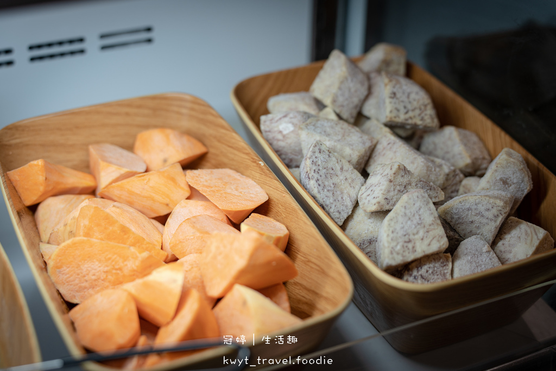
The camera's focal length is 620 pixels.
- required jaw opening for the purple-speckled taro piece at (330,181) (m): 0.035
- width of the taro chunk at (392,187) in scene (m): 0.029
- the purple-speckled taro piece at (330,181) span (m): 0.052
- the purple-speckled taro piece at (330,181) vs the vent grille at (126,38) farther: vent grille
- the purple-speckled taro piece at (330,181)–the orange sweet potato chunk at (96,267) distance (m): 0.159
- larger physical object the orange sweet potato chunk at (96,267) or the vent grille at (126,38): orange sweet potato chunk
